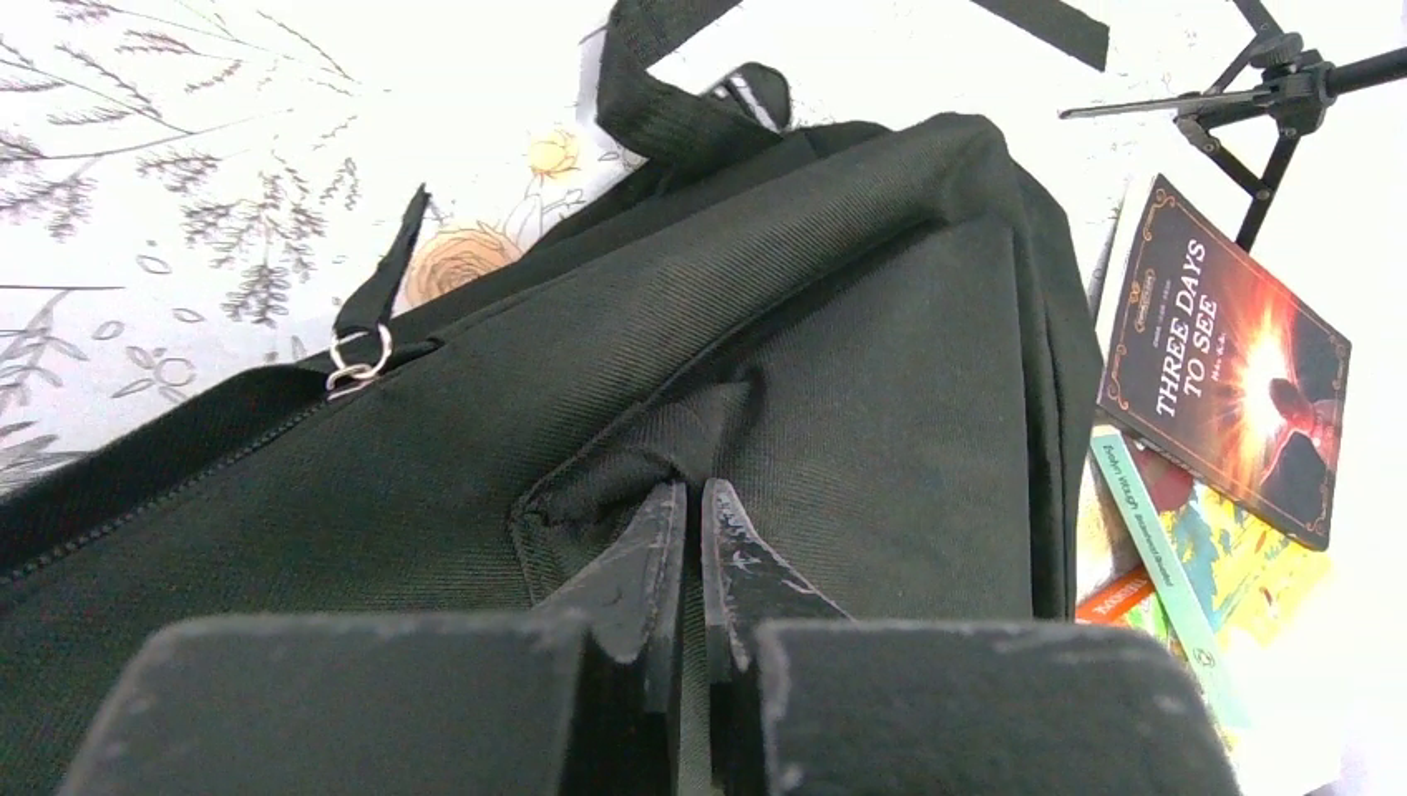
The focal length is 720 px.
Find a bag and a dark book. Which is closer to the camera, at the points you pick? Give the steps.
Bag: at (793, 324), depth ≈ 19.4 cm
Dark book: at (1223, 355), depth ≈ 41.0 cm
Comparison: 19.4 < 41.0
Answer: bag
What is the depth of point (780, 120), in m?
0.288
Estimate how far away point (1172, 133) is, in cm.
42.7
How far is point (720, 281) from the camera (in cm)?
18.0
